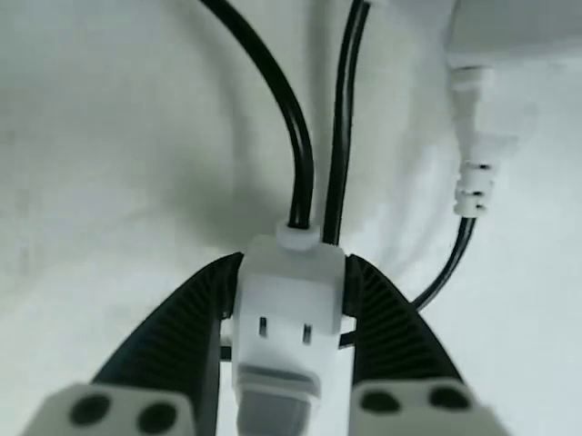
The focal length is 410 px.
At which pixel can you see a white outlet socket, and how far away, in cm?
(289, 313), 11.8 cm

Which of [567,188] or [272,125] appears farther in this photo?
[567,188]

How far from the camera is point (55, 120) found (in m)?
0.129

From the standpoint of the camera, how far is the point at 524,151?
0.174m

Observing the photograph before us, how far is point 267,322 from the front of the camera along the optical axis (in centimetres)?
11.9

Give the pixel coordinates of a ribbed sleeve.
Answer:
(473, 154)

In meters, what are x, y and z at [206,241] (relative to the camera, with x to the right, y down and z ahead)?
(-0.030, 0.011, 0.157)

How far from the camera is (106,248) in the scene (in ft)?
0.488

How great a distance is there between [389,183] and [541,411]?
19.2cm

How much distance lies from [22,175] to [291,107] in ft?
0.292

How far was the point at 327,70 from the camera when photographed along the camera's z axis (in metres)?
0.144

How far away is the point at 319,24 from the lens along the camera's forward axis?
0.137m

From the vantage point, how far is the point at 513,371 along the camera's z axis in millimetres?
227

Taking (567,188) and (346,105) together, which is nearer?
(346,105)

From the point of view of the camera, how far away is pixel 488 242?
0.619 ft

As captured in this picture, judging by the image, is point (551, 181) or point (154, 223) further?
point (551, 181)

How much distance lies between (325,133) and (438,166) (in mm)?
51

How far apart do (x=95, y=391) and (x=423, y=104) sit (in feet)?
0.457

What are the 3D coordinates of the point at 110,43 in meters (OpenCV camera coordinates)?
(-0.053, -0.051, 0.125)
